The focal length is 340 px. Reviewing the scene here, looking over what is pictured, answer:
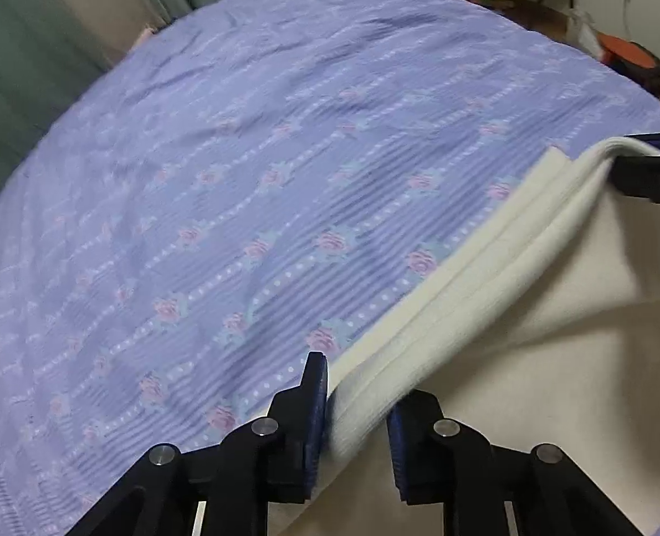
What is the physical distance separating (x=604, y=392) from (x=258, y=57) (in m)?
0.548

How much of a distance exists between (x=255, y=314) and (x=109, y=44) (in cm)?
178.3

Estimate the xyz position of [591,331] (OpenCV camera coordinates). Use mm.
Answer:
(157, 38, 158)

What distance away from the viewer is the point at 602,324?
155 millimetres

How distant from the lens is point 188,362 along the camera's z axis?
0.734 ft

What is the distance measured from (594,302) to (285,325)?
7.51 inches

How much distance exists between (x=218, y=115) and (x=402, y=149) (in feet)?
0.739

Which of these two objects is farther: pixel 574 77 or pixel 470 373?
pixel 574 77

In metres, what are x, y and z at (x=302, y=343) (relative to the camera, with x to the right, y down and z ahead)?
(-0.018, 0.048, 0.213)

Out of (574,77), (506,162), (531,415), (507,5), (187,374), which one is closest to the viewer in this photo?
(531,415)

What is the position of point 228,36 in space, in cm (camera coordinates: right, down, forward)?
(-20.8, -45.3, 53.5)

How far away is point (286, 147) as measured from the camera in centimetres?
30.3

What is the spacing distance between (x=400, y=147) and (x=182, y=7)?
1.751 metres

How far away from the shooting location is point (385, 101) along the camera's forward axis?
0.309 m

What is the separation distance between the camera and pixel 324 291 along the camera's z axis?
0.227 meters

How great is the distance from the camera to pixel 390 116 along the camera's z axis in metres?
0.296

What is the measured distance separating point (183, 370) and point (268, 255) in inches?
4.17

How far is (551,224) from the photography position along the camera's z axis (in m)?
0.110

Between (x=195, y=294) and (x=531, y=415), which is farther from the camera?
(x=195, y=294)

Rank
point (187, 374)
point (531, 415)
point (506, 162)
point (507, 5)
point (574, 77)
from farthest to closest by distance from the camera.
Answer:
point (507, 5)
point (574, 77)
point (506, 162)
point (187, 374)
point (531, 415)

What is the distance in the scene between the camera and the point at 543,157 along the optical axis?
0.237m

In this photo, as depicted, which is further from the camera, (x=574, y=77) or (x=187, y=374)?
(x=574, y=77)

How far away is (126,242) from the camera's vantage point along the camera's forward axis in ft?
0.979
